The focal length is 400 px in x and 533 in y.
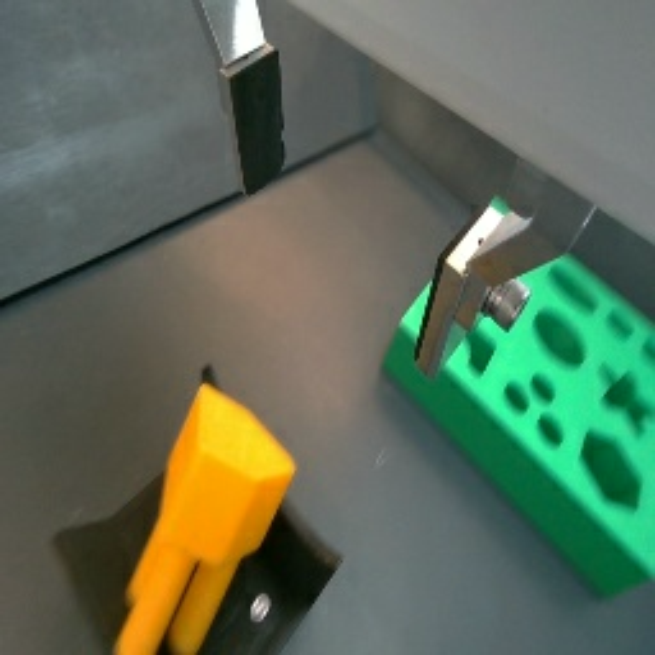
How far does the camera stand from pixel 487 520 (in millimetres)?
328

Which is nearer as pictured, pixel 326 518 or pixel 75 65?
pixel 326 518

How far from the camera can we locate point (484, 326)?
0.366 m

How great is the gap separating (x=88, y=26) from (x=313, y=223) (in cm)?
25.2

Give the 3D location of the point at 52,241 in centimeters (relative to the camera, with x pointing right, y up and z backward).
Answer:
(-22.6, 5.4, -33.4)

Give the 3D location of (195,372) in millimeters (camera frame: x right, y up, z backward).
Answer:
(-103, -28, -332)

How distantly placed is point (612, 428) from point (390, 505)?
203mm

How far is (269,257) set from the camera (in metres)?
0.416

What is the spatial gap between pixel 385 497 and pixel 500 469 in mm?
102

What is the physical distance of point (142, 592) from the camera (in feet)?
0.650

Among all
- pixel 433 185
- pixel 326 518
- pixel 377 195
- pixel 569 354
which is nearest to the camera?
pixel 326 518

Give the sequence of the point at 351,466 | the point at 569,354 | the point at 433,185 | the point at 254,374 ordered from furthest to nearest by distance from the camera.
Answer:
the point at 433,185
the point at 569,354
the point at 254,374
the point at 351,466

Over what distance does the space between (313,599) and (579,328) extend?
329mm

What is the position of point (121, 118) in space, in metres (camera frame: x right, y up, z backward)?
(-0.185, 0.146, -0.369)

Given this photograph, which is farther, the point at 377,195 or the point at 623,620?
the point at 377,195

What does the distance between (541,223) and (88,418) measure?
0.309m

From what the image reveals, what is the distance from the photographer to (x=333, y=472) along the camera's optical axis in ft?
1.042

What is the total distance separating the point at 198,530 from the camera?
7.30 inches

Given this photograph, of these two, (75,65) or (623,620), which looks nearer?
(623,620)

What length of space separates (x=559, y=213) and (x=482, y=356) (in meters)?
0.310

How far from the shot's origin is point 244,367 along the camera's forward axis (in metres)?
0.346

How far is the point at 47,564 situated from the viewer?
0.244 m

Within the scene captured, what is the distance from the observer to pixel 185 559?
0.192 metres
